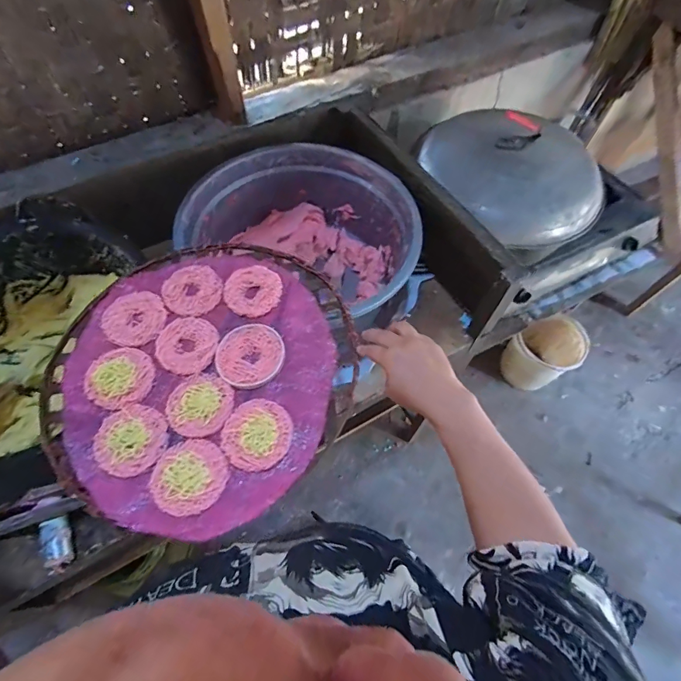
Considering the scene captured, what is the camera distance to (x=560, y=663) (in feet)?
0.634

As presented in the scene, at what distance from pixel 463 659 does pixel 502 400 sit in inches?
57.37

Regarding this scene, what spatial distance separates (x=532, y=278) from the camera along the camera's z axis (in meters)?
1.151

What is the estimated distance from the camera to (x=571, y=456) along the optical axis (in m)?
1.429

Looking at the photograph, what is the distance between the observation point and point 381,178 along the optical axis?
75.5 cm

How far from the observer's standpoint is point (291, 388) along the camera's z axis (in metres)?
0.491

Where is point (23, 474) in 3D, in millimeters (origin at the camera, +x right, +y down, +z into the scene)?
(-445, 189, 554)

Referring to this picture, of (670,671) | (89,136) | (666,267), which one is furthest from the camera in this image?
(666,267)

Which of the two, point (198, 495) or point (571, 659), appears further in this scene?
point (198, 495)

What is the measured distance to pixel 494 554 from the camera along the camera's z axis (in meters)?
0.343

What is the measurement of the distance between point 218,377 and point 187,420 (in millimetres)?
63

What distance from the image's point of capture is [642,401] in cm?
152.8

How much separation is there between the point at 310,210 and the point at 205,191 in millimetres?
241

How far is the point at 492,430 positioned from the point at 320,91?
94.9cm

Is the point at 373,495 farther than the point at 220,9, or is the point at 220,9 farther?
the point at 373,495

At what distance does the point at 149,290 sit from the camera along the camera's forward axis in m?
0.555

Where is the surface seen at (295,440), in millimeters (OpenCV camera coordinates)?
(-52, 116, 457)

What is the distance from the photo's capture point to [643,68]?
1.339 metres

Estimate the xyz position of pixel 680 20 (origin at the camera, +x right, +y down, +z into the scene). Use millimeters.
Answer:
(1025, -965, 1189)

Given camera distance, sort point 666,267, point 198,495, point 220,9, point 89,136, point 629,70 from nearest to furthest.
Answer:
1. point 198,495
2. point 220,9
3. point 89,136
4. point 629,70
5. point 666,267

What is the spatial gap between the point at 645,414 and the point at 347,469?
116.7cm

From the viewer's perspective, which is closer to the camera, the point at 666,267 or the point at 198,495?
the point at 198,495

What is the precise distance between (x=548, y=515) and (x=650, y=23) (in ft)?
5.368
